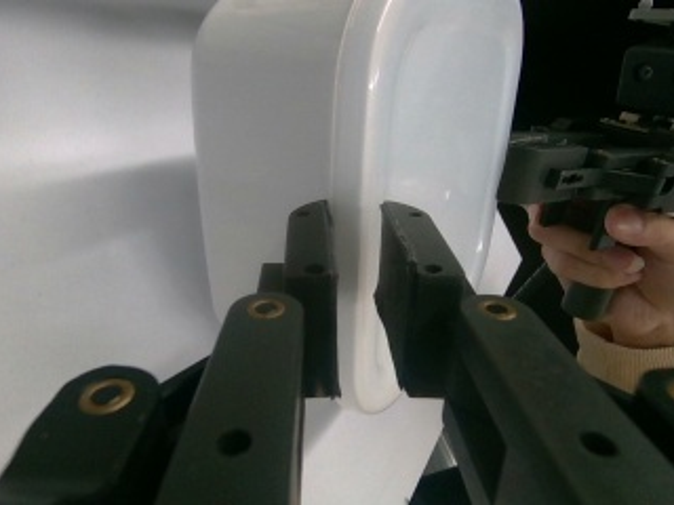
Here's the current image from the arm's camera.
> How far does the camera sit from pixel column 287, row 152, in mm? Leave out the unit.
129
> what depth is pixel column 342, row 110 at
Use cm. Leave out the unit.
10.9
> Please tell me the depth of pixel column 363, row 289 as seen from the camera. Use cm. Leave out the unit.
12.5
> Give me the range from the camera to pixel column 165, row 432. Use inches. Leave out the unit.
2.4
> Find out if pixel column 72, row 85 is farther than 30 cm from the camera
No
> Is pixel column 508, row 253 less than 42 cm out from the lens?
No
